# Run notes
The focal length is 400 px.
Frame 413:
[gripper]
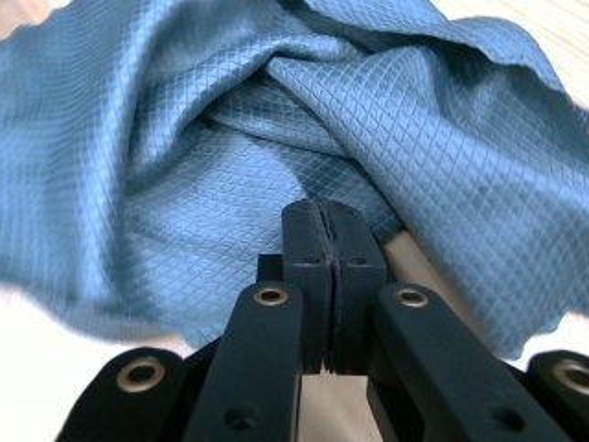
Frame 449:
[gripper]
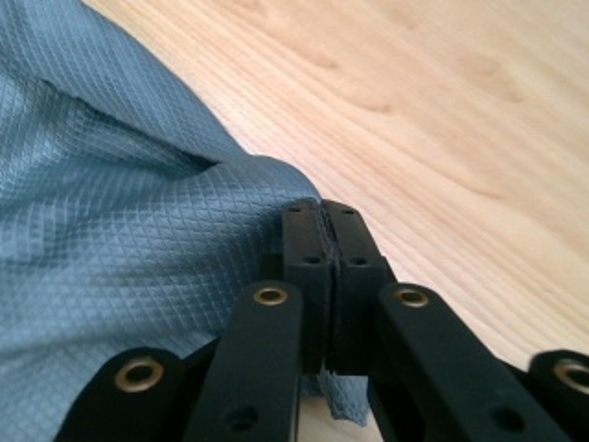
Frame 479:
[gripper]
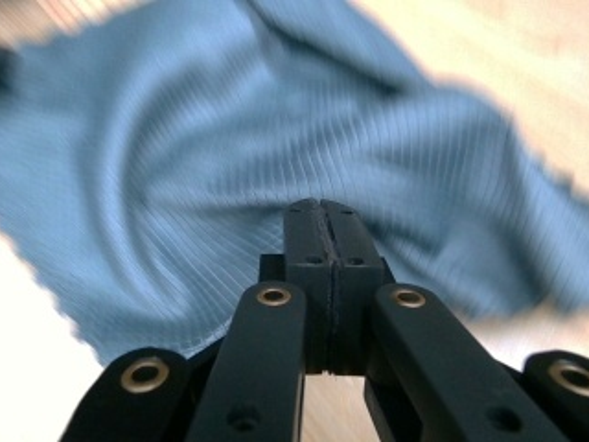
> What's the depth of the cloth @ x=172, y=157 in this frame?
I'd estimate 15.9 centimeters.
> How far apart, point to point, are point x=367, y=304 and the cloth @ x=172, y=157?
Close to 10.8 centimeters.
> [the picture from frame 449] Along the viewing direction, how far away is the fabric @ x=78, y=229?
9.8 centimeters or so.
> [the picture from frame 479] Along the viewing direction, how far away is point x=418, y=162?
The depth is 15.4 centimeters.
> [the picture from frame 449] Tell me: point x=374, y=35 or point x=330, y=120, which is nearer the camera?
Point x=330, y=120, by the look of it.
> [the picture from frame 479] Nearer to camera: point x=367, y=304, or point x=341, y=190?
Point x=367, y=304 is closest.
